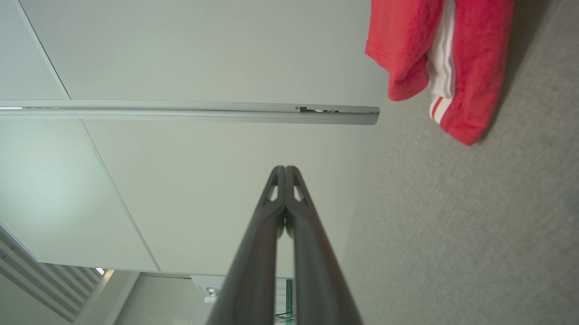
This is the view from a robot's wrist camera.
(1) For this image, determine the depth of the point at <132, 162>.
Solution: 33.8 inches
(2) Check whether the point at <346, 159> lies at a greater depth than the point at <491, 286>. Reply YES or NO.
Solution: YES
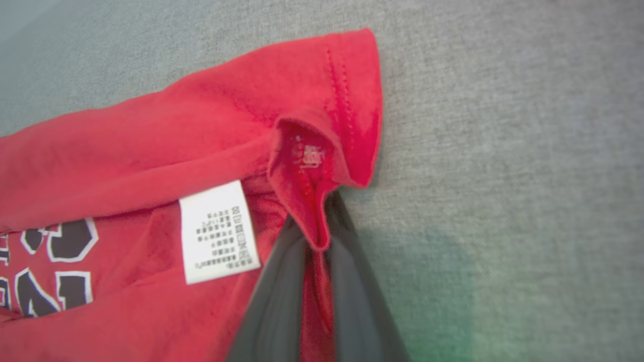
(3) For this image, determine the depth of the point at <228, 108>.
Solution: 4.1 inches
(4) Check whether the point at <537, 344> lies at a greater depth than the point at <239, 120>. Reply YES or NO.
Solution: NO
